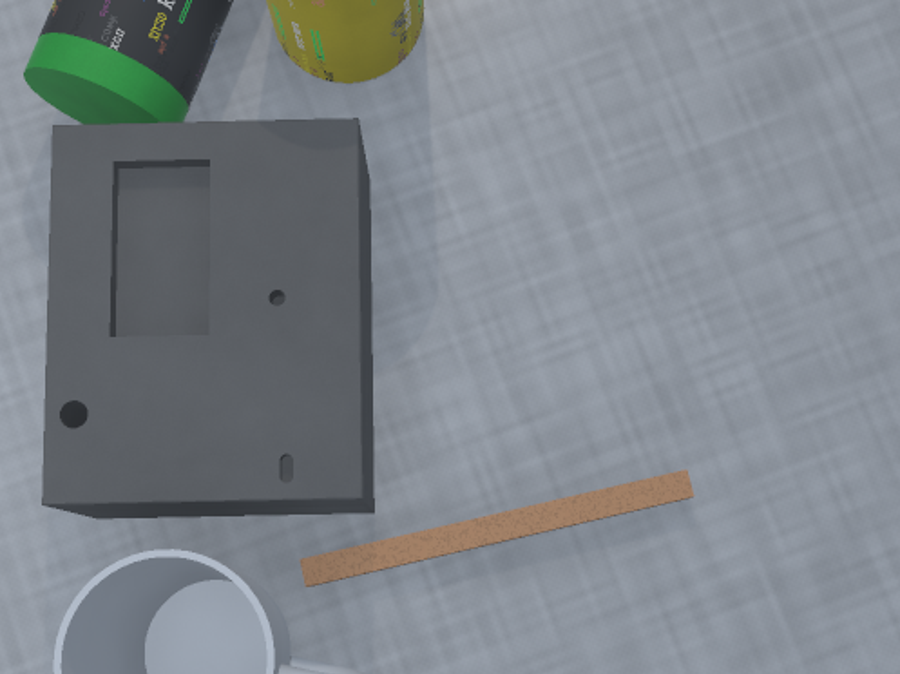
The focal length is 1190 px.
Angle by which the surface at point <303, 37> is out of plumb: 0°
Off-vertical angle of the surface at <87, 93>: 0°
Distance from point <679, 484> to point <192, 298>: 20.6 cm
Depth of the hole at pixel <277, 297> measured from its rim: 0.9 cm
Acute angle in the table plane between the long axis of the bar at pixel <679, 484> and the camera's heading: 77°
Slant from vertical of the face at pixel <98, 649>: 3°
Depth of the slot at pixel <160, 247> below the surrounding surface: 0.7 cm
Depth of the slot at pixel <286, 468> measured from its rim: 0.5 cm
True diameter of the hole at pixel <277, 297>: 0.6 cm
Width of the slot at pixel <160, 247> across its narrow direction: 3.6 cm
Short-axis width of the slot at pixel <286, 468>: 0.5 cm
